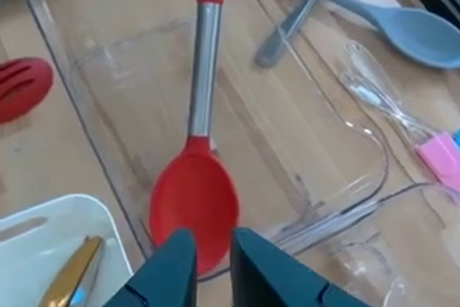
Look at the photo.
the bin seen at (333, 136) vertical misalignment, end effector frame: 0.056m down.
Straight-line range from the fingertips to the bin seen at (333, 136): 0.330m.
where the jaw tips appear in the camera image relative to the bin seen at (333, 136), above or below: Below.
